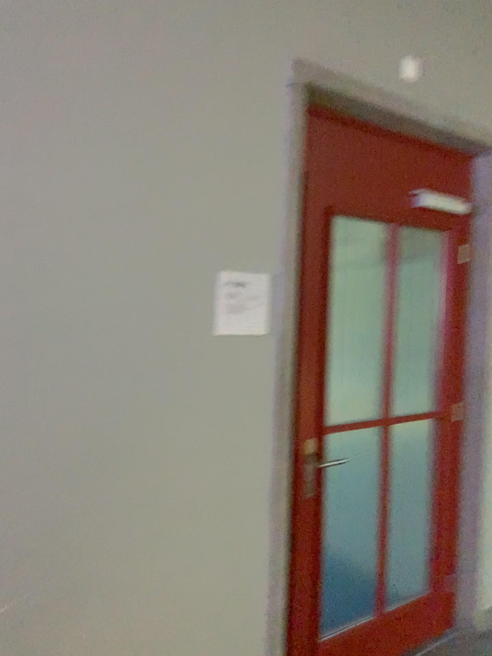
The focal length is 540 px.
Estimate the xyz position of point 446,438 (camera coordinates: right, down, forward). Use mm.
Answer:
(1027, 600, 2783)

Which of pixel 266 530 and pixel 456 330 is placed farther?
pixel 456 330

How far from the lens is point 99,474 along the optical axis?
1563 mm

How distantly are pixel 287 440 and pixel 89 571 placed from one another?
0.80m

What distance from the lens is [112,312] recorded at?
61.9 inches

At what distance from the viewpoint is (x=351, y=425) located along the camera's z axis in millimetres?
2275

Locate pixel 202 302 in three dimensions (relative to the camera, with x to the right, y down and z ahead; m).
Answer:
(-0.14, -0.06, 1.75)

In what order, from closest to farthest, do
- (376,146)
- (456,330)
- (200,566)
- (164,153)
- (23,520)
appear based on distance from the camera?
1. (23,520)
2. (164,153)
3. (200,566)
4. (376,146)
5. (456,330)

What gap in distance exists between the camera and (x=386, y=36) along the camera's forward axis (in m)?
2.22

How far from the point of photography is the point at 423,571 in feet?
9.11

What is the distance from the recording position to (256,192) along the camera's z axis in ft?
6.08

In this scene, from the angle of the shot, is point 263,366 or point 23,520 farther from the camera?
point 263,366

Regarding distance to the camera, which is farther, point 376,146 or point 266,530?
point 376,146

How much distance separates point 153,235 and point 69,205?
10.4 inches

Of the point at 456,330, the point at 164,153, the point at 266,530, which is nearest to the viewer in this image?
the point at 164,153

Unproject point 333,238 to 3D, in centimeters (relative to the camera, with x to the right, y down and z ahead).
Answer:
(45, -42, 276)

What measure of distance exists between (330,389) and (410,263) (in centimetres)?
111

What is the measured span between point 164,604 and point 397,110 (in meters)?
2.01

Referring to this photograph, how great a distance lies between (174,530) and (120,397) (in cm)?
47

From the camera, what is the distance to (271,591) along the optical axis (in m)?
1.95

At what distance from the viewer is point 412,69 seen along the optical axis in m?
2.30

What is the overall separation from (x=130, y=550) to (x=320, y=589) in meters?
0.94

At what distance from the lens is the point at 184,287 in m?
1.71
